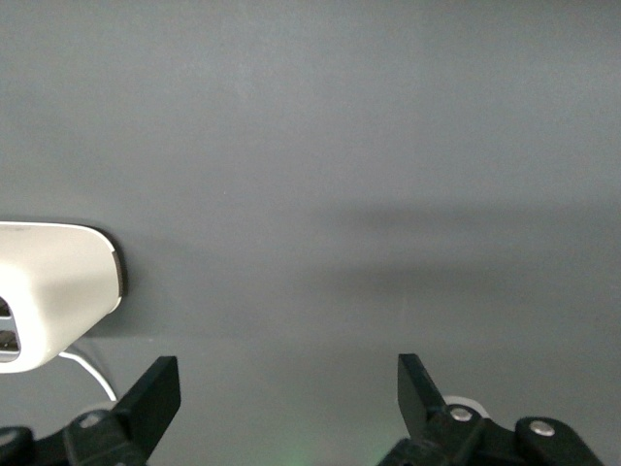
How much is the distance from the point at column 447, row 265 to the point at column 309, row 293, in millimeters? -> 196 mm
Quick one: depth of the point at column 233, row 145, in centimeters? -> 47.9 cm
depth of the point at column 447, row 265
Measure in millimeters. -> 514 mm
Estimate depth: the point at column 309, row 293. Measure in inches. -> 21.1 in
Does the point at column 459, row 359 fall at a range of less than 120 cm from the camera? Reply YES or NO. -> YES
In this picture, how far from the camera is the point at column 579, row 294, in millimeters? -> 518 mm
